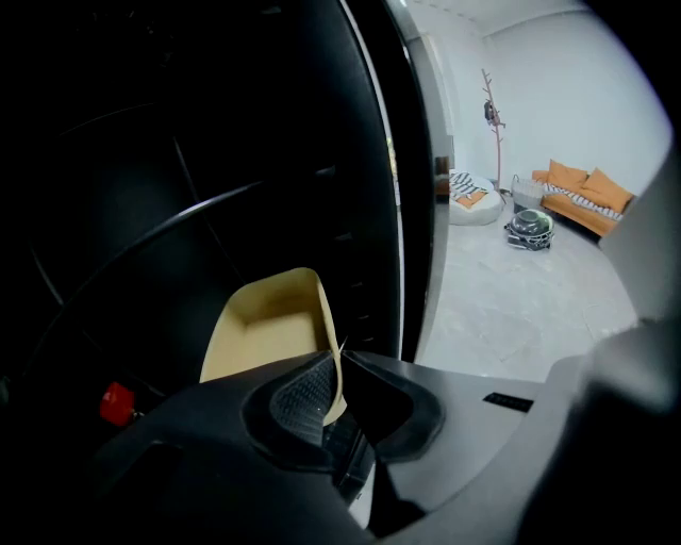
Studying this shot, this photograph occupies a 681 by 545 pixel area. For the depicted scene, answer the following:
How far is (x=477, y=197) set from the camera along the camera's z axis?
126.7 centimetres

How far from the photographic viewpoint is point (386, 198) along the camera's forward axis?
13.0 cm

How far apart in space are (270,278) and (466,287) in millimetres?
1025

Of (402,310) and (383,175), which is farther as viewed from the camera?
(402,310)

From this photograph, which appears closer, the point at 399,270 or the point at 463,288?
the point at 399,270

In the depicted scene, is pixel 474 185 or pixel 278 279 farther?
pixel 474 185

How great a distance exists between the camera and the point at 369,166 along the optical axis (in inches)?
4.57

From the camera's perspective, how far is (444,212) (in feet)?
0.479

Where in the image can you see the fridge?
(161,161)

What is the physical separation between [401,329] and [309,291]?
17.2 centimetres

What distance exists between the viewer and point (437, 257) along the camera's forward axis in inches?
6.73

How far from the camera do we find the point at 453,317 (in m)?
0.684

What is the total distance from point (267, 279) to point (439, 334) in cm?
76.5

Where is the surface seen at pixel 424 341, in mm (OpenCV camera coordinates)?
(160, 132, 276)

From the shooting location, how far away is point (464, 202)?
1296 mm

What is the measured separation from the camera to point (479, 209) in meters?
1.223

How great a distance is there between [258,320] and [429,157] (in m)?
0.245

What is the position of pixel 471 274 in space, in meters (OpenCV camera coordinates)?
(0.835, 0.007, 0.861)
